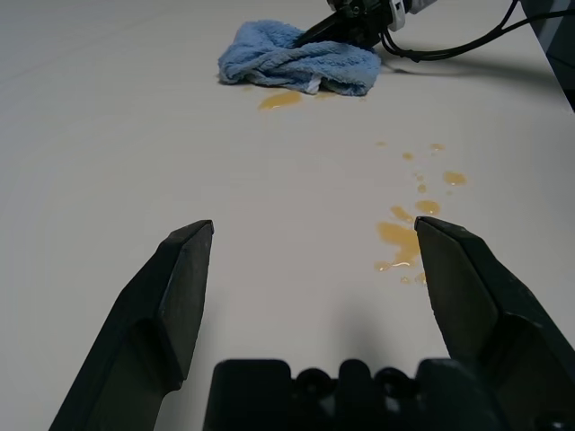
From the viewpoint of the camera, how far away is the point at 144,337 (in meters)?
0.077

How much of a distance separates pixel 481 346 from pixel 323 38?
14.70 inches

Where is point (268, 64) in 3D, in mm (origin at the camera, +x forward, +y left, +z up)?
(371, 20, 161)

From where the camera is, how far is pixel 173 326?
8.4 cm

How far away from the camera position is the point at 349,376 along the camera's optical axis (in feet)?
0.207

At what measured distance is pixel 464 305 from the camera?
9.3cm

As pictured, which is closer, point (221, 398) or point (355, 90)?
point (221, 398)

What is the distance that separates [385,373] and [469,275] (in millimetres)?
44

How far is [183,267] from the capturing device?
95 mm

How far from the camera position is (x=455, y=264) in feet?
0.327

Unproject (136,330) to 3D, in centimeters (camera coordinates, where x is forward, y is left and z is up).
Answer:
(7.5, 3.2, -2.4)

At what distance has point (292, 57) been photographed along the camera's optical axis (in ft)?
1.198

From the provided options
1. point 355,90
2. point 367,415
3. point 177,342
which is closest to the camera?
point 367,415

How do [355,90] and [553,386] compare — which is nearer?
[553,386]

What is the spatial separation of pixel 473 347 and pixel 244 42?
0.388 m

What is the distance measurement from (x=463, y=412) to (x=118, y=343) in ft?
0.209

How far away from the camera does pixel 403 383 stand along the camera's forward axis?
6.2 cm

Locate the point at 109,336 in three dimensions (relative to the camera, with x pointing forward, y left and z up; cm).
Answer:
(7.2, 3.6, -2.4)

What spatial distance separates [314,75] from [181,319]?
1.095 feet

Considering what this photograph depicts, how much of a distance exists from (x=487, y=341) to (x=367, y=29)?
0.377 metres

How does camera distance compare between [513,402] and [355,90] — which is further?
[355,90]

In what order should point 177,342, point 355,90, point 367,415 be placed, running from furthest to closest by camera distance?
point 355,90
point 177,342
point 367,415

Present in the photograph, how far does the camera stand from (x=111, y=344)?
0.070 meters
